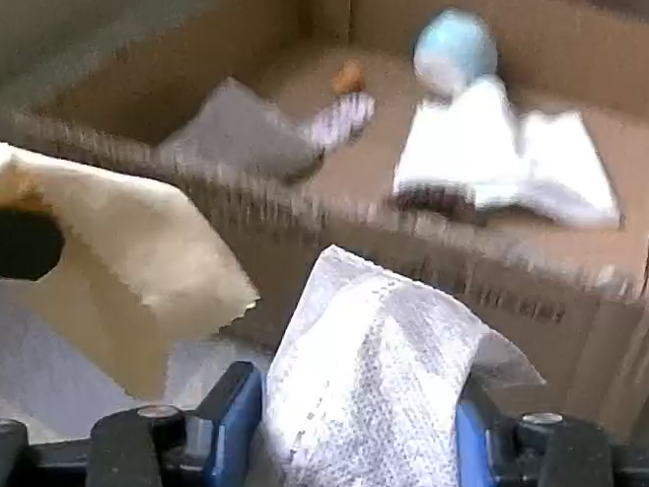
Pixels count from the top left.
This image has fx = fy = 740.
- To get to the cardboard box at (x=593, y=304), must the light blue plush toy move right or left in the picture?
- Right
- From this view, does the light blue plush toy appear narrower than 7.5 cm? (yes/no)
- Yes
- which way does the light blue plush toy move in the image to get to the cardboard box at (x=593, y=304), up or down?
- Down
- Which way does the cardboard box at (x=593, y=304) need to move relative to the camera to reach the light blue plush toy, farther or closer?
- Farther
